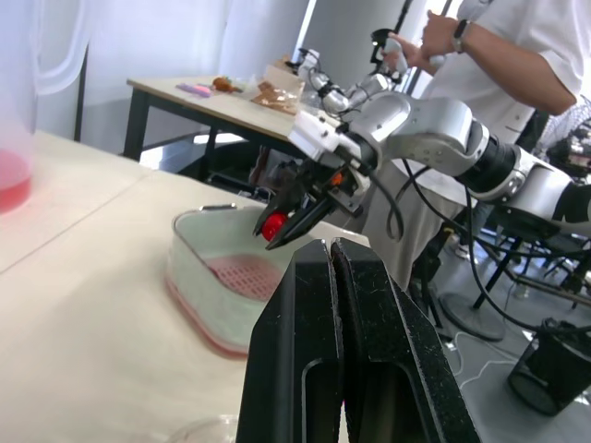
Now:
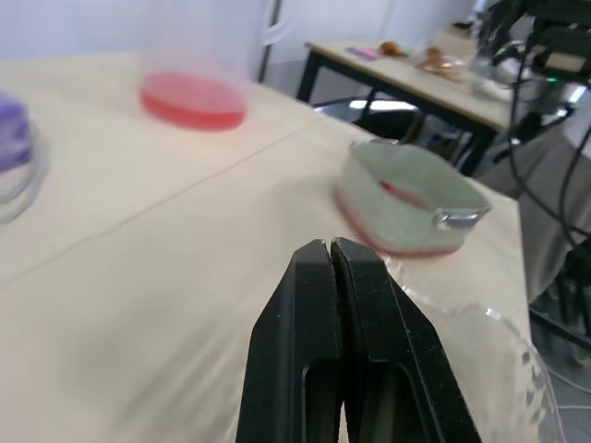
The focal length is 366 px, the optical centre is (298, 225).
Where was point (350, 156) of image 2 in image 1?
[175, 237]
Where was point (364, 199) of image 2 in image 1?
[200, 295]
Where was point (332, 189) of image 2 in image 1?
[163, 278]
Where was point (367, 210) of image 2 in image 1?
[206, 309]
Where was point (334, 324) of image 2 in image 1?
on the gripper
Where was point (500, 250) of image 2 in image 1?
hidden
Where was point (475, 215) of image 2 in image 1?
hidden
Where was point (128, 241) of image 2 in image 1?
out of view
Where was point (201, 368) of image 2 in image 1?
out of view
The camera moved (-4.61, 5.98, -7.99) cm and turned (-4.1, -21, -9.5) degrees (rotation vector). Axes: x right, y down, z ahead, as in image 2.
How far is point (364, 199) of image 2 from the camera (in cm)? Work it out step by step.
In image 1: (200, 295)
Lens distortion: small
Corrected for the turn = (200, 295) rotated by (4.1, 21, 9.5) degrees = (329, 261)
Disparity in y = 261 - 199 = 62 px
Pixels from centre = 261 - 225 = 36 px
Depth = (focal length * move down - pixels from centre * move ahead) / disparity = (366 * 5.98 - 36 * (-7.99)) / 62 = (2188.68 - (-287.64)) / 62 = 2476.32 / 62 = 39.9 cm
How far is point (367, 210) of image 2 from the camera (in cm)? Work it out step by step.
In image 1: (206, 309)
Lens distortion: small
Corrected for the turn = (206, 309) rotated by (4.1, 21, 9.5) degrees = (332, 275)
Disparity in y = 275 - 210 = 65 px
Pixels from centre = 275 - 225 = 50 px
Depth = (focal length * move down - pixels from centre * move ahead) / disparity = (366 * 5.98 - 50 * (-7.99)) / 65 = (2188.68 - (-399.5)) / 65 = 2588.18 / 65 = 39.8 cm
